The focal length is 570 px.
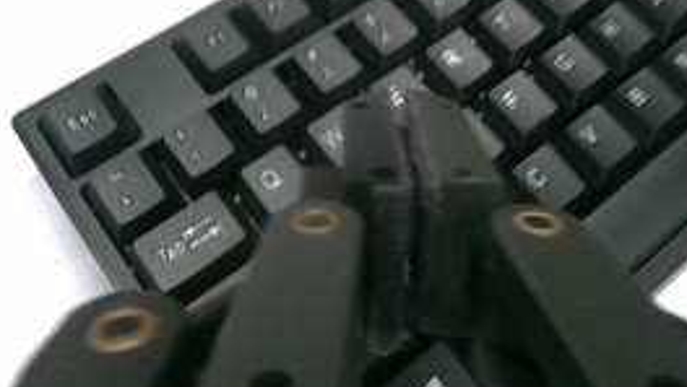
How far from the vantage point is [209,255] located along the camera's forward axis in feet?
0.41

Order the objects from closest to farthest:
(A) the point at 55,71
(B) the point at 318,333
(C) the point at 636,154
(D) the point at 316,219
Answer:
1. (B) the point at 318,333
2. (D) the point at 316,219
3. (C) the point at 636,154
4. (A) the point at 55,71

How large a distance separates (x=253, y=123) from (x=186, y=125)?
0.053ft

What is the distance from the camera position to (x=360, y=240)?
74 mm

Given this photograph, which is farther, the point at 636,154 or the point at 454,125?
the point at 636,154

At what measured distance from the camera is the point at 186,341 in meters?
0.06

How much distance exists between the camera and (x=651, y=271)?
0.13 metres

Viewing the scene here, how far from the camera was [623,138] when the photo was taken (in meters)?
0.14

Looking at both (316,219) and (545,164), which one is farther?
(545,164)

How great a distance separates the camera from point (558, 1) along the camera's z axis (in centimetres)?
15.2

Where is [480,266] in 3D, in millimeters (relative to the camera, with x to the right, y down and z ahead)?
(19, 10, 80)

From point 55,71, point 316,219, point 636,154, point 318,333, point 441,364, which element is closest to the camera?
point 318,333

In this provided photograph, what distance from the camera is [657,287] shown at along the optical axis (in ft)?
0.43

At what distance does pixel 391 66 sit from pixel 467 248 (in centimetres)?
7.5

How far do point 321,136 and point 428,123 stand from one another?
0.04 meters

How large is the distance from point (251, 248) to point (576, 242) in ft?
0.25

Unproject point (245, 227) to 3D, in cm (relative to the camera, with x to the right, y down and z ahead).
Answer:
(-2.2, 0.8, 12.8)

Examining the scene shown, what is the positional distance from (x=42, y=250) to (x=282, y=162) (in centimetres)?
6.6

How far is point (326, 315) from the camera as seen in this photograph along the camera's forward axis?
0.200ft

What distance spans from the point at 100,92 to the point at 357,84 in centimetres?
6.4

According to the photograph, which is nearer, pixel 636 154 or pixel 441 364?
pixel 441 364

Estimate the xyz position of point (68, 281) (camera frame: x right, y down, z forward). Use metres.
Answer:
(-0.068, 0.022, 0.140)

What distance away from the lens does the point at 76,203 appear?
131mm
